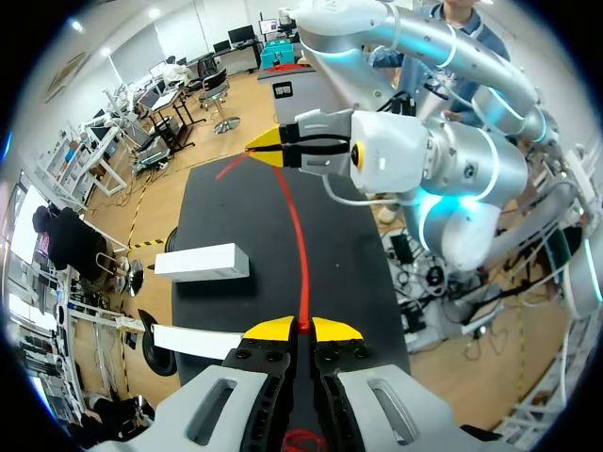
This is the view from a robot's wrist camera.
(1) Figure out the depth difference between point (260, 113) and the closer point (168, 191)
(in meters) Tell me briefly.
Solution: 0.46 m.
(2) Estimate the real-world distance between point (168, 191) and point (187, 175). (in meters) Tell me briefly.
Solution: It comes to 0.30 m.
(3) Who is nearer to the camera, point (187, 175) or point (161, 363)? Tell me briefly.
Solution: Should be point (161, 363).
(4) Estimate the real-world distance between point (155, 281) and point (233, 76). (in meters) Tell me briefly.
Solution: Roughly 4.42 m in a straight line.
(5) distance camera point (251, 222)
(in meters) Tell me briefly.
Solution: 0.63 m from the camera.
(6) Would point (233, 76) be more than 1.4 m from the camera in this shot?
Solution: Yes
